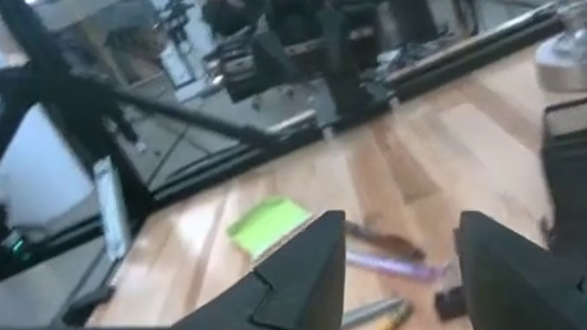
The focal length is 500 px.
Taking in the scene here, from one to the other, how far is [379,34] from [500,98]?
17.0 cm

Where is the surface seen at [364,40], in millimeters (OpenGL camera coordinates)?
(86, 149, -582)

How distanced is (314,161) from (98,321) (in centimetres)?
31.6

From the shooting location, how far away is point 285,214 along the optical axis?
56.3 cm

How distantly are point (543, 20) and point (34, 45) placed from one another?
2.368 ft

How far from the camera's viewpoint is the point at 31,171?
0.802 m

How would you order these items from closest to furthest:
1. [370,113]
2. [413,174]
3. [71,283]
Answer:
[413,174], [71,283], [370,113]

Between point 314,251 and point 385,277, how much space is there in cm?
32.9

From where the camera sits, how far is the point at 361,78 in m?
0.724

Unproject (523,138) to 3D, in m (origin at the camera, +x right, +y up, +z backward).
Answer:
(0.236, 0.027, -0.483)

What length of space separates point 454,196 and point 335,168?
0.665 ft

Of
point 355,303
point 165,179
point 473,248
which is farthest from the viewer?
point 165,179

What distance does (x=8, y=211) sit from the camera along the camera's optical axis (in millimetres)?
769

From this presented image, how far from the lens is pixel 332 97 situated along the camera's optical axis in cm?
74.0

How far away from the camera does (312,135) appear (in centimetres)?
75.1

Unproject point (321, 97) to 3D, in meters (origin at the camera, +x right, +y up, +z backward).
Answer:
(0.046, 0.106, -0.770)

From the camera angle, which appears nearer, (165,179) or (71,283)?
(71,283)

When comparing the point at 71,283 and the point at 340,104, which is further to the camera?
the point at 340,104

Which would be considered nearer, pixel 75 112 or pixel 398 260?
pixel 398 260

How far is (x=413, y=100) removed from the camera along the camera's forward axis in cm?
71.8

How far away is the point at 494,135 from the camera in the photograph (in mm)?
515

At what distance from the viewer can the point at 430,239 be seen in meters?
0.413

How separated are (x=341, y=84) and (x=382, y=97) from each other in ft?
0.209
